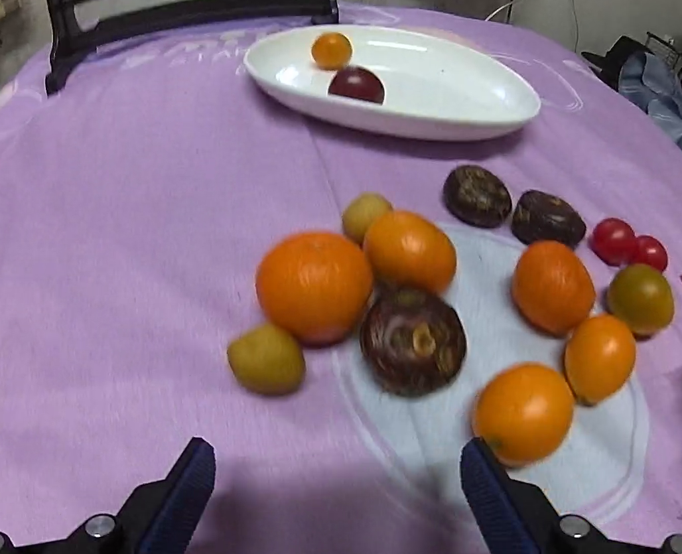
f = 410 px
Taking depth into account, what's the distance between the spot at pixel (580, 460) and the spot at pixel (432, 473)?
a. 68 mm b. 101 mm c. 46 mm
a
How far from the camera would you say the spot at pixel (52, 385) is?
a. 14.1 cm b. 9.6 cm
a
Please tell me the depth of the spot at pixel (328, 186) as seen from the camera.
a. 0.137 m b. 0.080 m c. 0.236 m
c
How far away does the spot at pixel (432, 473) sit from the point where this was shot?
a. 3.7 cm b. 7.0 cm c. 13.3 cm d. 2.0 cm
c
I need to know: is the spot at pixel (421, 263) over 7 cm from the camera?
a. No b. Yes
b
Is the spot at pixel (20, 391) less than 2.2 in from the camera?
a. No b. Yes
a
